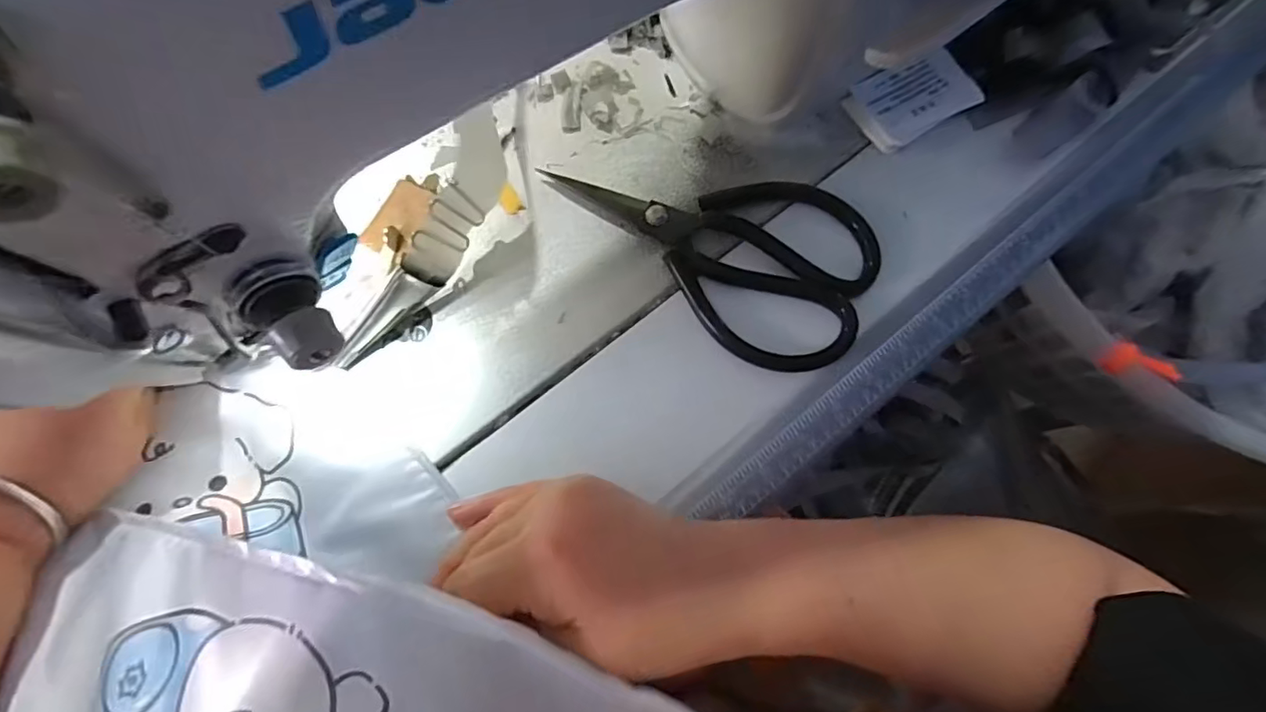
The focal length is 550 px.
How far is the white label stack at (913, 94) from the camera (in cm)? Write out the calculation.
Edge pixels: (859, 129), (964, 70)
Actual span ≈ 7.0 cm
Apparent span = √((964 − 859)² + (129 − 70)²) = 120 px
Distance from the camera = focal length × actual span / apparent span = 550 × 7.0 / 120 = 32.1 cm
